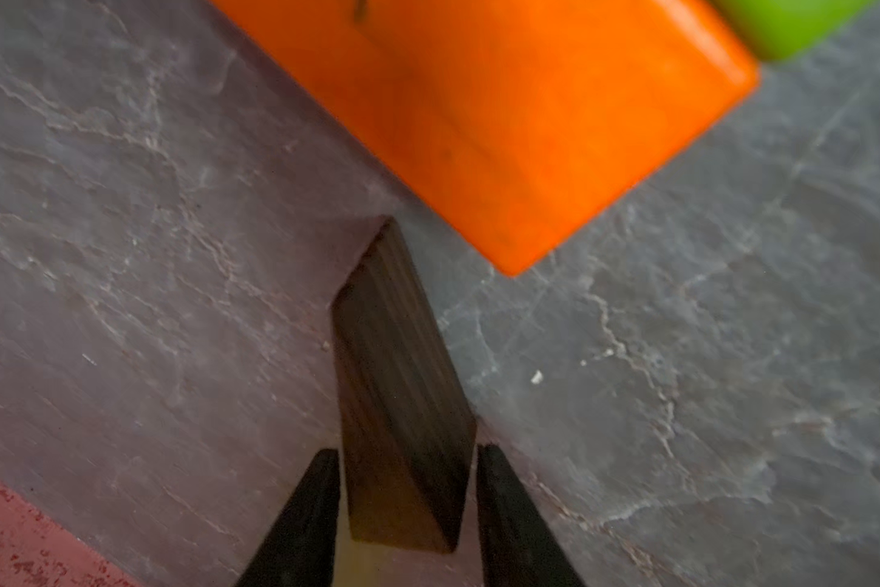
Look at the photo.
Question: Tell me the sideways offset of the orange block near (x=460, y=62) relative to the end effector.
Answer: Roughly 0.2 in right.

